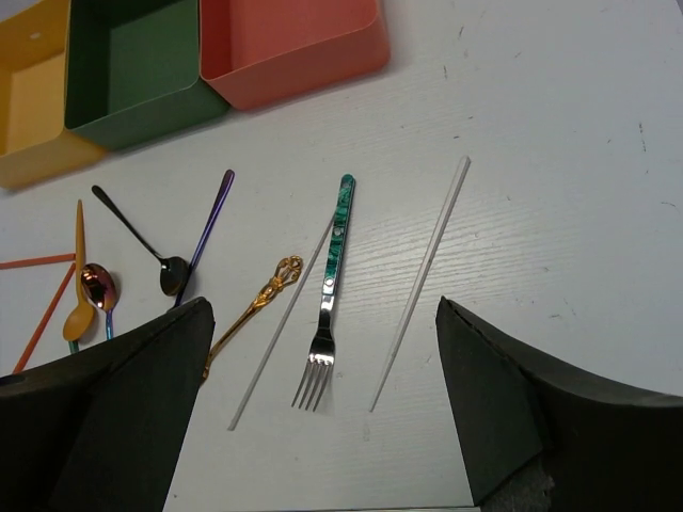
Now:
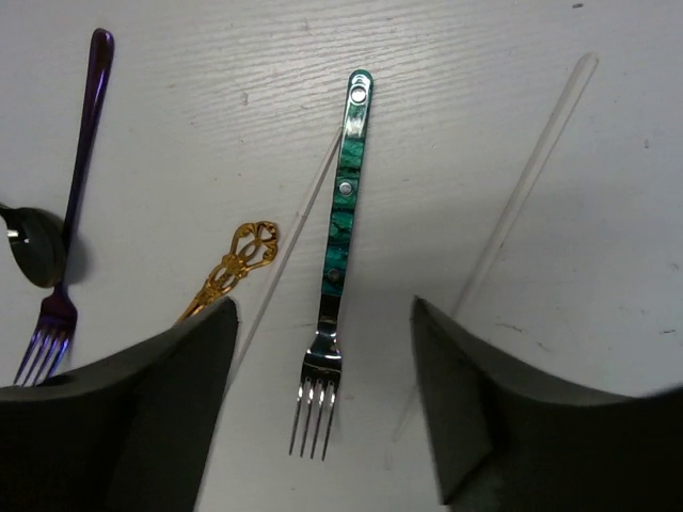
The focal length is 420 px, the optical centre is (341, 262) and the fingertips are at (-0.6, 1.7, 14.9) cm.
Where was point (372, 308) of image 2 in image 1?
[354, 310]
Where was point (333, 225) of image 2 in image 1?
[330, 253]
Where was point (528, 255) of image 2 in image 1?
[448, 269]
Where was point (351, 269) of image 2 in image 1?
[340, 284]
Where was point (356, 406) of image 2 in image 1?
[344, 382]
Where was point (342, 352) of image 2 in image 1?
[335, 341]
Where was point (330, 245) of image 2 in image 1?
[327, 266]
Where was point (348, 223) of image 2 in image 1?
[338, 251]
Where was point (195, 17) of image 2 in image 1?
[272, 162]
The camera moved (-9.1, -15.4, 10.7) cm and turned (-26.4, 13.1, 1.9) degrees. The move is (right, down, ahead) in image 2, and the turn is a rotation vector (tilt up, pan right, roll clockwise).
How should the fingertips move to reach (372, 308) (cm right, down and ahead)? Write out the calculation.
In image 1: (354, 310)
Lens distortion: small
Without the rotation = (354, 310) rotated by (26.4, -13.1, -1.9) degrees = (251, 109)
Parallax in y = 109 − 308 = -199 px
Pixels from centre = 109 − 262 = -153 px
Depth = (focal length × move down − pixels from centre × move ahead) ÷ parallax = (420 × (-15.4) − (-153) × 10.7) ÷ (-199) = (-6468 − (-1637.1)) ÷ (-199) = -4830.9 ÷ (-199) = 24.3 cm
Right of the camera = (x − centre x) × depth ÷ focal length = (372 − 341) × 24.3 ÷ 420 = 1.8 cm
Down from the camera = (y − centre y) × depth ÷ focal length = (308 − 262) × 24.3 ÷ 420 = 2.7 cm
Offset = (right, down, depth) − fingertips = (1.8, 2.7, 24.3) − (-0.6, 1.7, 14.9) = (2.4, 1.0, 9.4) cm
If I closed now, would that point be between the fingertips? no
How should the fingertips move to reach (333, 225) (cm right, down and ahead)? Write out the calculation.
In image 1: (330, 253)
Lens distortion: small
Without the rotation = (330, 253) rotated by (26.4, -13.1, -1.9) degrees = (218, 39)
Parallax in y = 39 − 225 = -186 px
Pixels from centre = 39 − 262 = -223 px
Depth = (focal length × move down − pixels from centre × move ahead) ÷ parallax = (420 × (-15.4) − (-223) × 10.7) ÷ (-186) = (-6468 − (-2386.1)) ÷ (-186) = -4081.9 ÷ (-186) = 21.9 cm
Right of the camera = (x − centre x) × depth ÷ focal length = (333 − 341) × 21.9 ÷ 420 = -0.4 cm
Down from the camera = (y − centre y) × depth ÷ focal length = (225 − 262) × 21.9 ÷ 420 = -1.9 cm
Offset = (right, down, depth) − fingertips = (-0.4, -1.9, 21.9) − (-0.6, 1.7, 14.9) = (0.2, -3.6, 7.0) cm
If I closed now, would that point be between the fingertips? no
